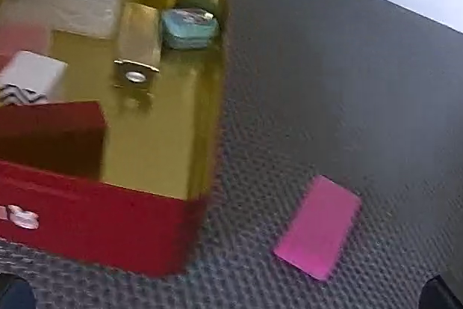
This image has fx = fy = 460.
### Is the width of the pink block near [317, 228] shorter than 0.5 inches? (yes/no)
No

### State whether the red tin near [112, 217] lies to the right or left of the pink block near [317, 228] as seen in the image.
Left

